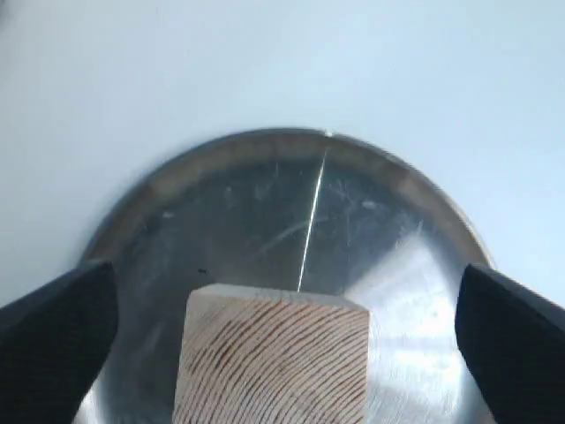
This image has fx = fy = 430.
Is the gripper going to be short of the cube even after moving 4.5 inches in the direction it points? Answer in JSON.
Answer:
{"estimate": false}
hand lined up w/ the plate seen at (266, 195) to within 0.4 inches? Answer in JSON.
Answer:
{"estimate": false}
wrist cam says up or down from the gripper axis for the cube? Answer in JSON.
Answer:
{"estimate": "down"}
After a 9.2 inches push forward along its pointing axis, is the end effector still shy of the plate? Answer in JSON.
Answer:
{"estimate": false}
